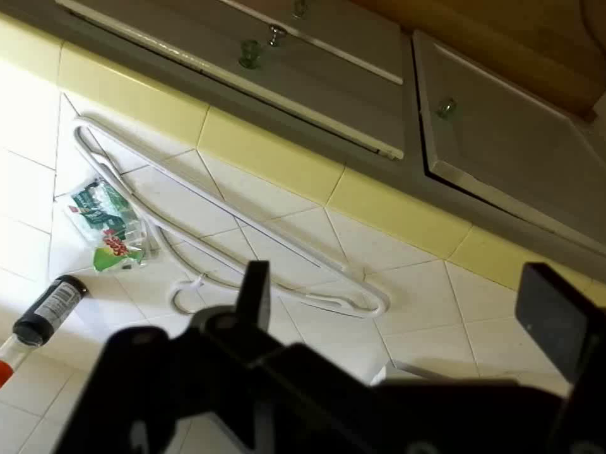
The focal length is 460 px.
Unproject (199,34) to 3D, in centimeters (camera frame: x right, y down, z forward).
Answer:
(-13.4, -25.1, 60.4)

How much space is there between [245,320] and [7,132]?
0.545 meters

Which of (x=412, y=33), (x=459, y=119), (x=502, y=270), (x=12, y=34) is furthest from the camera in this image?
(x=412, y=33)

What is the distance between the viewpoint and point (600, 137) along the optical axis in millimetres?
1146

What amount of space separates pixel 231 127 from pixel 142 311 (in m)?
0.342

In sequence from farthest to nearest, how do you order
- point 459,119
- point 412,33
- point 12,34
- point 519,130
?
point 412,33 > point 519,130 > point 459,119 > point 12,34

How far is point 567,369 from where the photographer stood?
0.131 meters

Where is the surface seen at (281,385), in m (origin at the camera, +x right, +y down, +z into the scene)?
(-0.004, 0.030, 0.087)

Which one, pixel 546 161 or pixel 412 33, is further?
pixel 412 33

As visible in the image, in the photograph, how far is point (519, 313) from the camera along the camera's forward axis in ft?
0.528

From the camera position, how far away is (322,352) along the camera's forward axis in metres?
0.666

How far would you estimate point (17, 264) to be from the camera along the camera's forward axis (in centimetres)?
66.5

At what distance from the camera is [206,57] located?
0.553 metres

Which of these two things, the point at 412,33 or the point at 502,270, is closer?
the point at 502,270

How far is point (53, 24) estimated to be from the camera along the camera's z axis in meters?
0.478

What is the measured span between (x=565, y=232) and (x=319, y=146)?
0.348m

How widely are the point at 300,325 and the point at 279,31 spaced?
45.4 cm

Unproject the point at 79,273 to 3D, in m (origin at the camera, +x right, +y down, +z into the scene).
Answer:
(-0.315, 0.065, 0.653)

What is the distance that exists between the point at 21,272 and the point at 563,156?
3.087 feet

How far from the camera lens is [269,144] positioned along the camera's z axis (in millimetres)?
483

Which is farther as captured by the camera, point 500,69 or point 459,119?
point 500,69

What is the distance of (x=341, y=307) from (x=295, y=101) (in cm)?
26.4

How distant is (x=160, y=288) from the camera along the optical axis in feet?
2.110
